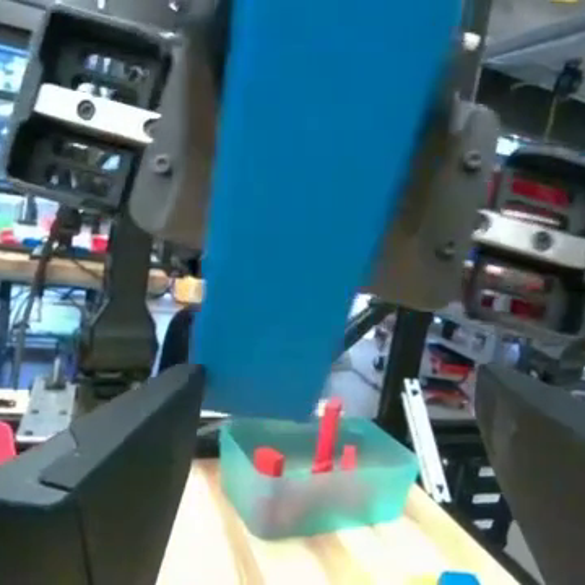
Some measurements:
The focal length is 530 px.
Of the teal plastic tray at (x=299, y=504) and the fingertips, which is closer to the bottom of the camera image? The teal plastic tray at (x=299, y=504)
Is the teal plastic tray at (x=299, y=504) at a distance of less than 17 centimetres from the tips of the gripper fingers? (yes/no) No
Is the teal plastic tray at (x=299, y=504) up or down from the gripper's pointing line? Down
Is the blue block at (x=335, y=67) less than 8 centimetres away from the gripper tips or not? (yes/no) Yes
